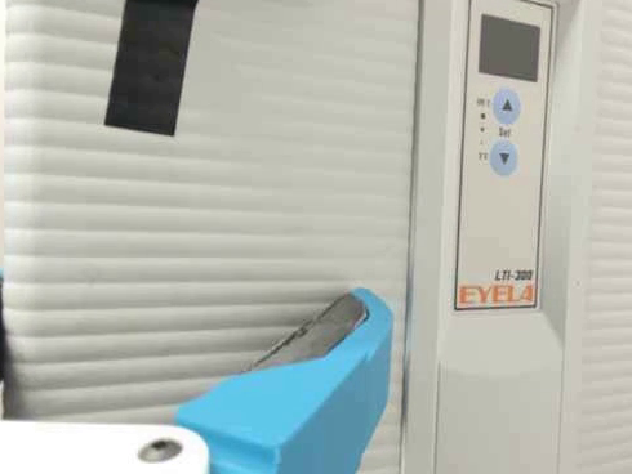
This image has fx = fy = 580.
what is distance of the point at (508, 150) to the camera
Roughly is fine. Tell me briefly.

Depth: 15 centimeters.

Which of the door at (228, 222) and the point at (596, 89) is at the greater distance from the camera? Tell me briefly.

The point at (596, 89) is further away.

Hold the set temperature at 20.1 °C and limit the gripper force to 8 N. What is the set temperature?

The set temperature is 20.1 °C.

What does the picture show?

A blue gripper finger with a grey pad is in front of a pale, ribbed EYELA LTI-300 lab unit with a small control panel.

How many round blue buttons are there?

Two buttons.

